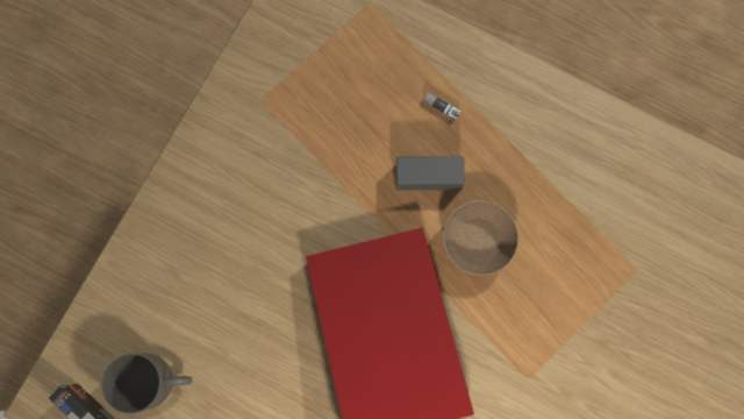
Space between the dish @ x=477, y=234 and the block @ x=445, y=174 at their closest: 0.9 in
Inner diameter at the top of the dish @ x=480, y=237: 3.7 in
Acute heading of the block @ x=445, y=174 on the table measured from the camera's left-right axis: 0°
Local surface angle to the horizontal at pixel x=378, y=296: 8°
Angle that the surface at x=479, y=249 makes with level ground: 0°
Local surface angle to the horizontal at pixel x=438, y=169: 0°
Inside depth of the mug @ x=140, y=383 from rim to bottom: 2.2 in
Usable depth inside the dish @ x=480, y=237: 1.4 in
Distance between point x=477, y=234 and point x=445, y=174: 3.7 in
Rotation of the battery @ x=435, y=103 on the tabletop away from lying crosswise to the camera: 33°
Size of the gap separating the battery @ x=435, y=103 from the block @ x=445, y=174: 2.3 in
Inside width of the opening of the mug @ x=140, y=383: 2.7 in
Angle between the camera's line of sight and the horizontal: 80°
